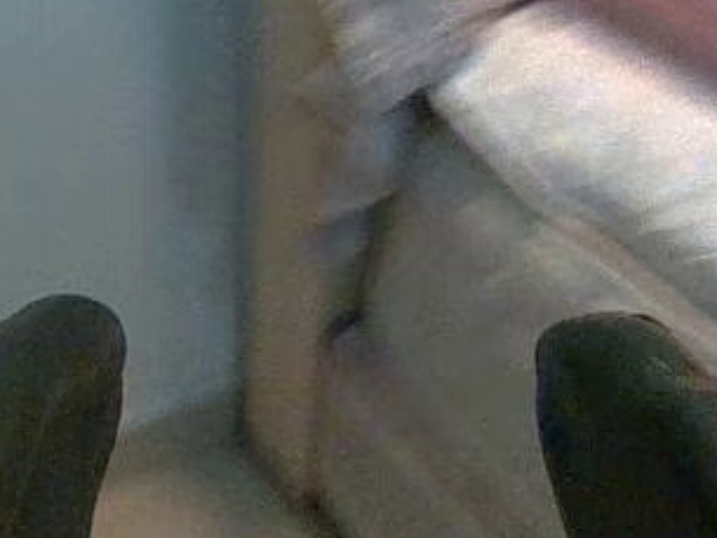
### How much distance separates the camera from point x=377, y=318, in centimeters? Answer in a sentence.
In camera coordinates, point x=377, y=318 has a depth of 83.8 cm.

### Point x=499, y=205 from point x=22, y=398, distance, in centimeters? Answer in a sentence.
Measured in 3D, the distance from point x=499, y=205 to point x=22, y=398 is 61.9 cm.

### Find the real distance, not the image one, between point x=222, y=532 and point x=377, y=318. I need it in centimeters. Answer in a sentence.
Between point x=222, y=532 and point x=377, y=318, the distance is 32.9 cm.

### What depth does the camera see point x=595, y=532 at, in centimeters? Answer in a sentence.
The distance between the lens and point x=595, y=532 is 9.2 cm.

### Hey, which is nearer the camera, point x=299, y=501 or point x=22, y=398? Answer in a sentence.
Comparing point x=299, y=501 and point x=22, y=398, the smaller distance from the camera belongs to point x=22, y=398.

